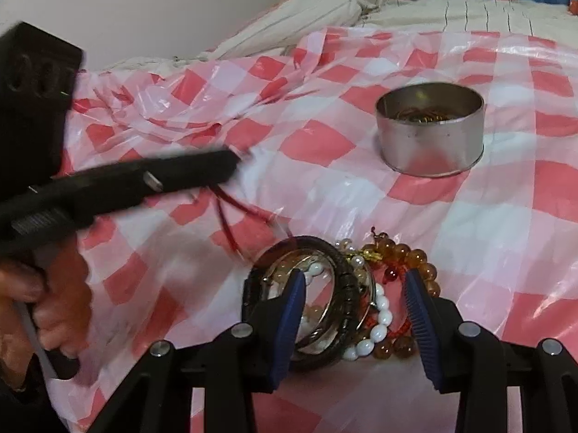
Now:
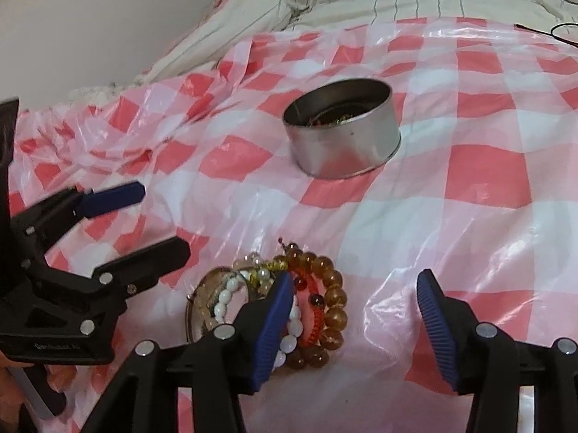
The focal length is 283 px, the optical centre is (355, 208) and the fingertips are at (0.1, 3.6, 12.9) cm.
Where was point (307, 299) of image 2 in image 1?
[398, 289]
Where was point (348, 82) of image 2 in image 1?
[437, 85]
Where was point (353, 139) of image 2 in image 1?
[447, 140]
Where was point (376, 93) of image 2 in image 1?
[466, 100]
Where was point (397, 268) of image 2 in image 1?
[488, 268]
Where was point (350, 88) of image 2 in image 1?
[438, 91]
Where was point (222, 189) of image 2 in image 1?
[305, 172]
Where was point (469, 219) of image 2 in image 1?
[552, 230]
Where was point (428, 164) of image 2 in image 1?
[514, 175]
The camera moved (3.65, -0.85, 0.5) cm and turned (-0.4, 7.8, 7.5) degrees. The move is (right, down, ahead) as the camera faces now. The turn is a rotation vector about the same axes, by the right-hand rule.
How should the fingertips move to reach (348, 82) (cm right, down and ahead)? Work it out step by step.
Match in image 1: (437, 85)
Lens distortion: too large to triangulate
Estimated depth ≈ 26.1 cm
Right of the camera ≈ -0.7 cm
Down from the camera ≈ -12.4 cm
From the fingertips = (right, down, depth) − fingertips = (-0.7, -12.4, 26.1) − (0.1, 3.6, 12.9) = (-0.8, -16.0, 13.2) cm
Would closing now pinch that exact spot? no
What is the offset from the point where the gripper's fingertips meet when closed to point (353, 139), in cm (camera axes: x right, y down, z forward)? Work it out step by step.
Match in image 1: (447, 140)
Lens distortion: too large to triangulate
Estimated depth ≈ 20.5 cm
Right of the camera = (x − centre x) × depth / focal length = (353 − 355) × 20.5 / 283 = -0.1 cm
Down from the camera = (y − centre y) × depth / focal length = (139 − 208) × 20.5 / 283 = -5.0 cm
From the fingertips = (right, down, depth) − fingertips = (-0.1, -5.0, 20.5) − (0.1, 3.6, 12.9) = (-0.2, -8.6, 7.6) cm
Would closing now pinch that exact spot? no
